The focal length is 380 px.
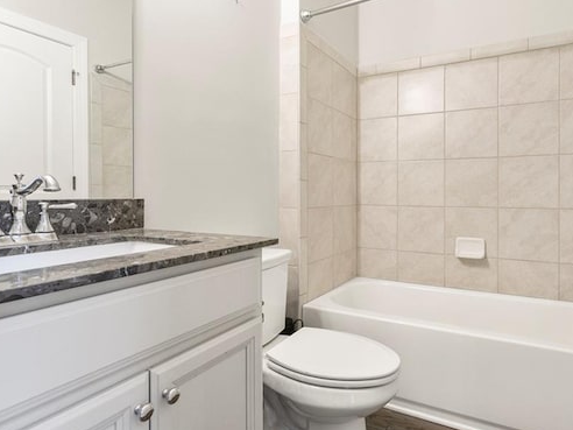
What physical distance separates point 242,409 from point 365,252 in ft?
5.33

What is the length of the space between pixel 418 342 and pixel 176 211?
120cm

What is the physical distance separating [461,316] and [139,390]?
6.21 feet

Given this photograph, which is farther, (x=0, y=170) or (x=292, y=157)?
(x=292, y=157)

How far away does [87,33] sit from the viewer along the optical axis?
1.28m

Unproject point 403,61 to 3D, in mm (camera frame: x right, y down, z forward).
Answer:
(742, -972, 2318)

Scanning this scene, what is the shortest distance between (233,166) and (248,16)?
723 millimetres

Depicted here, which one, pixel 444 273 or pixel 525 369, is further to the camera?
pixel 444 273

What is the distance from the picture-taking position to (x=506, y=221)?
206cm

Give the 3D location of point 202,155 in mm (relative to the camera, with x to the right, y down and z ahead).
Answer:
(-352, -253, 1639)

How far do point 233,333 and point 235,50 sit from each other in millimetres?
1331

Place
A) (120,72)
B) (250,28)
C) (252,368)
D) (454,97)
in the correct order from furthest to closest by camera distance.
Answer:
(454,97) → (250,28) → (120,72) → (252,368)

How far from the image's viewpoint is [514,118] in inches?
79.2

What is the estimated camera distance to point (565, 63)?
1.88m

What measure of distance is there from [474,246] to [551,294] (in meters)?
0.46

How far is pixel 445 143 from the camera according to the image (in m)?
2.21

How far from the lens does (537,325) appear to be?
192cm

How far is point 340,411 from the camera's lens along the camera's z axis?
1.24 metres

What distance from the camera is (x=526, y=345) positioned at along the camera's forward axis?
1446 millimetres

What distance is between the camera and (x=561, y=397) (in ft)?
4.52

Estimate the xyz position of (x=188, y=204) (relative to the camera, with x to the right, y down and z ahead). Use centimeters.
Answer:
(-39, -4, 158)

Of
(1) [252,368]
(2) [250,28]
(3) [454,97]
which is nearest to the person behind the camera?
(1) [252,368]

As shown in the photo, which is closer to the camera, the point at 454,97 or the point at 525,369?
the point at 525,369
